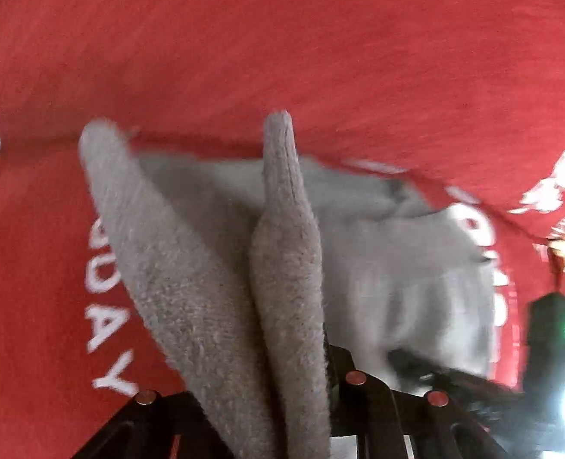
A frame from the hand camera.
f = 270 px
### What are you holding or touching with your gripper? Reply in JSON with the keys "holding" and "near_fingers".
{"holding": "unclear", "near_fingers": "grey cloth"}

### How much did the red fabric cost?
I can't tell its price from a photo.

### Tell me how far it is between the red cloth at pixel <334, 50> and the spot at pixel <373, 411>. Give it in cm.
roughly 18.4 cm

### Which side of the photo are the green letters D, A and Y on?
The left, but they're white, not green.

